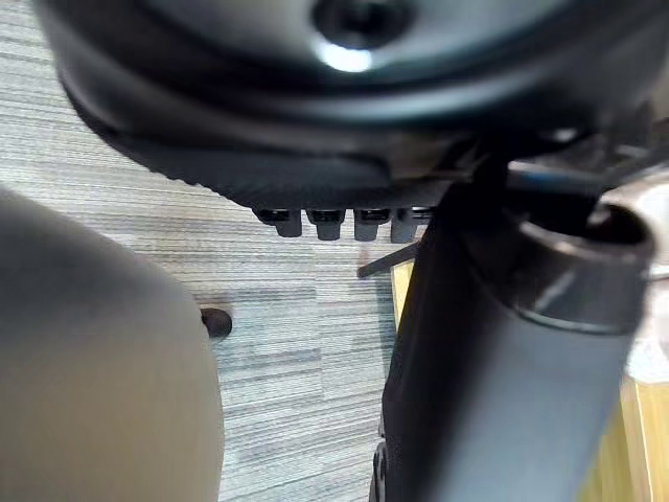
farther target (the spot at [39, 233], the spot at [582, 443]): the spot at [39, 233]
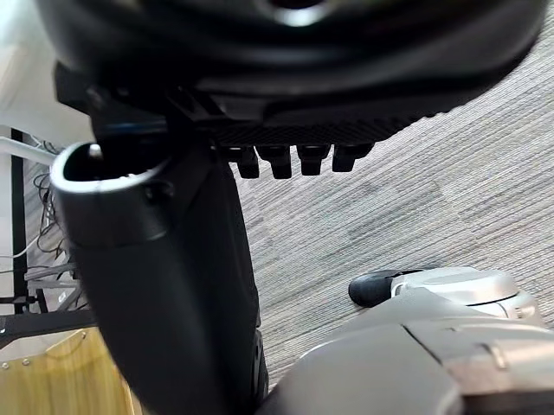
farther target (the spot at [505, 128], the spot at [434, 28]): the spot at [505, 128]
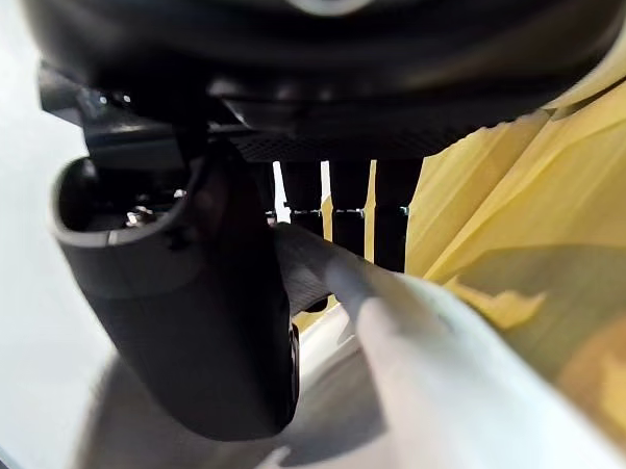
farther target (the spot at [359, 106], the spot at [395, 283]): the spot at [395, 283]
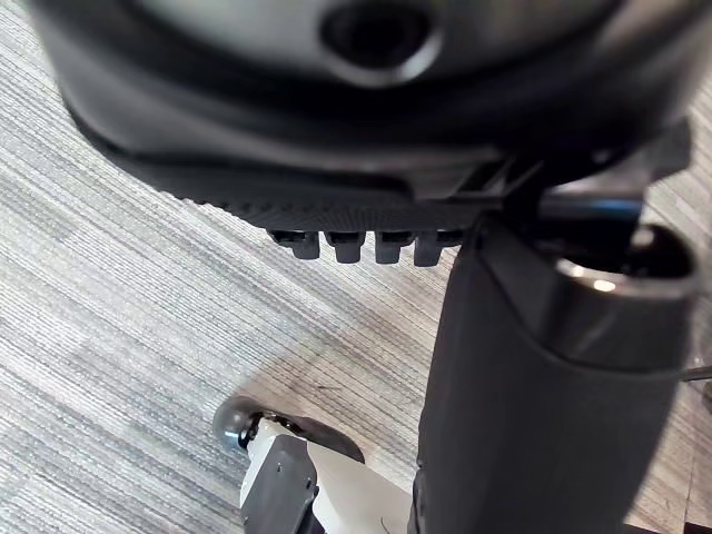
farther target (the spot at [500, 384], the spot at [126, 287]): the spot at [126, 287]
